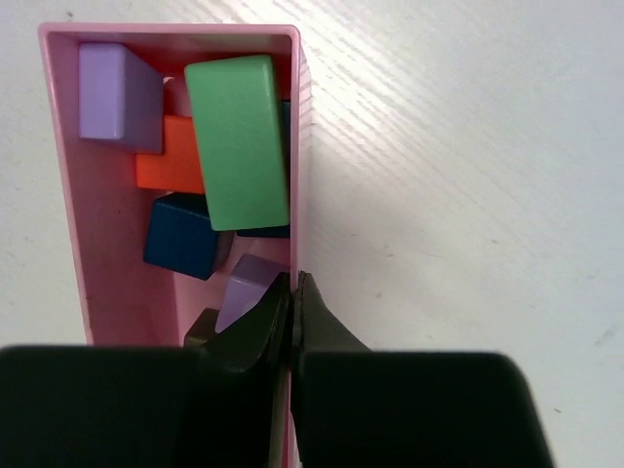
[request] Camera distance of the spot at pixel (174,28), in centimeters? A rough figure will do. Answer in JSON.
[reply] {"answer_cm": 11}
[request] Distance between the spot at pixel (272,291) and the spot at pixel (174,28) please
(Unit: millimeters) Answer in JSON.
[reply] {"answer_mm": 82}
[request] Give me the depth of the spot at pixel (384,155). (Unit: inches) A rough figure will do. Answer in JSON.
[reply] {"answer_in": 8}
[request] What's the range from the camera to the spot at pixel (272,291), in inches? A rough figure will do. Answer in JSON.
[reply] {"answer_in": 5}
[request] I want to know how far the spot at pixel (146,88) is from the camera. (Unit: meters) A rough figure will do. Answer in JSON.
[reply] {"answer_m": 0.13}
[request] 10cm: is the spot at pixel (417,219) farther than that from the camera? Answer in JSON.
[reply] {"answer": true}
